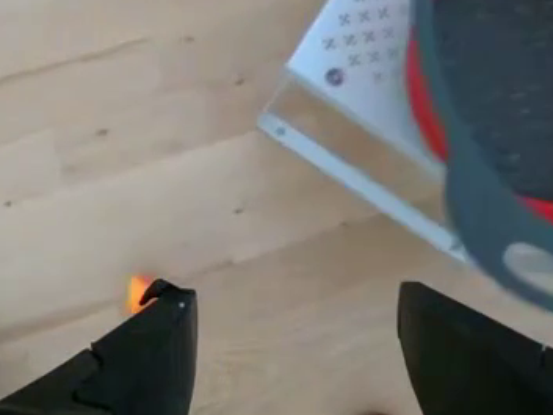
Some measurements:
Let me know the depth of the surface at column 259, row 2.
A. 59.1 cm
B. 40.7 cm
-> B. 40.7 cm
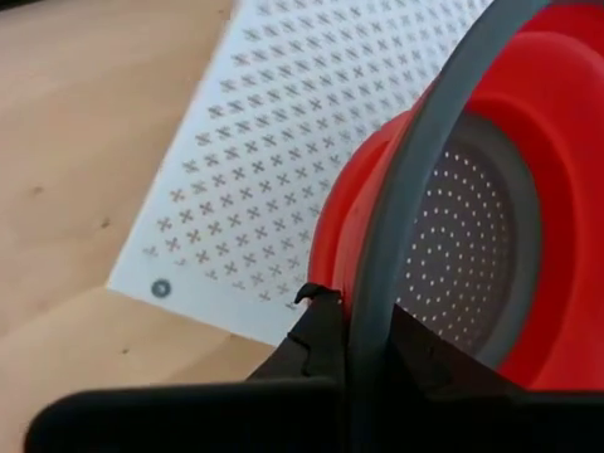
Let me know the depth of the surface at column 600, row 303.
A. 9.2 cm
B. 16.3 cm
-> B. 16.3 cm
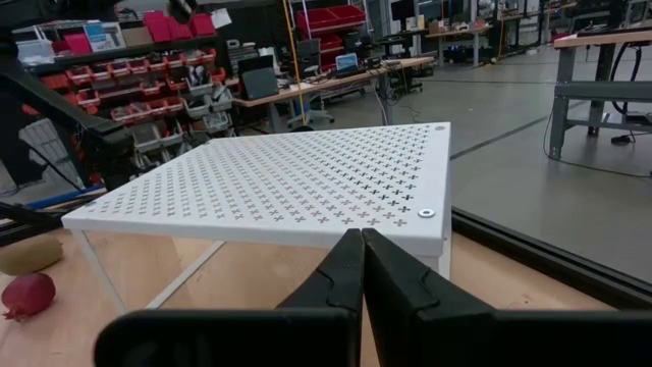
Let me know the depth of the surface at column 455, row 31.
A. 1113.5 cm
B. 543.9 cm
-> B. 543.9 cm
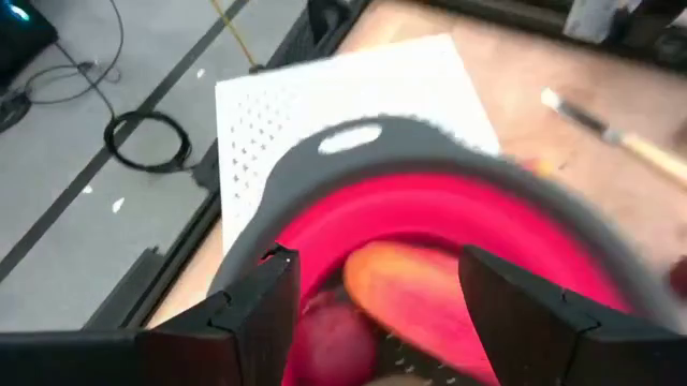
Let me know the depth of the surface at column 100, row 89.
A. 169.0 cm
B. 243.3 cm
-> A. 169.0 cm
